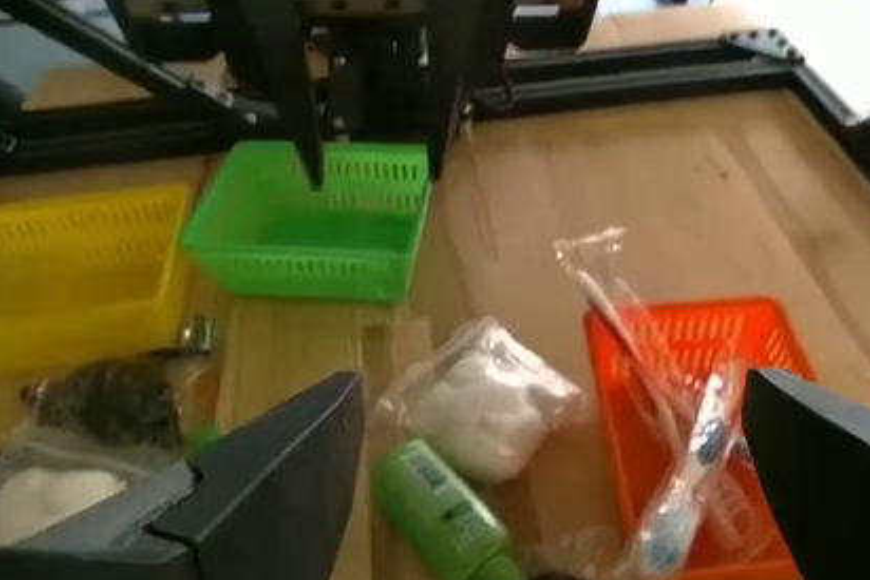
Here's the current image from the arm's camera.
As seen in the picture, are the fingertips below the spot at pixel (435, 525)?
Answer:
Nope.
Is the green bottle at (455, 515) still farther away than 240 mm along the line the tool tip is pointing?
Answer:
Nope.
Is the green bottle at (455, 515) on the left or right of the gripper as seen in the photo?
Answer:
From what I can see, left.
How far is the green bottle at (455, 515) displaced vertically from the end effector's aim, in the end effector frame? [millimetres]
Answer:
168 mm down.
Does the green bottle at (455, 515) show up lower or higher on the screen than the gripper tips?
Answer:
In the photo, the green bottle at (455, 515) appears lower than the gripper tips.
